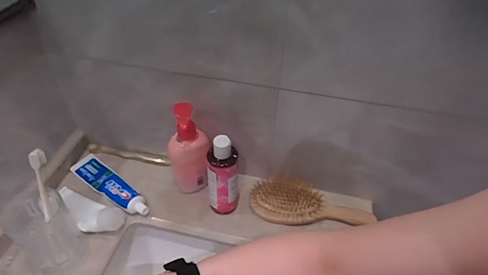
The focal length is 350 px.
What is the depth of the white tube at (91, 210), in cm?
60.3
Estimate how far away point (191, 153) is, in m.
0.581
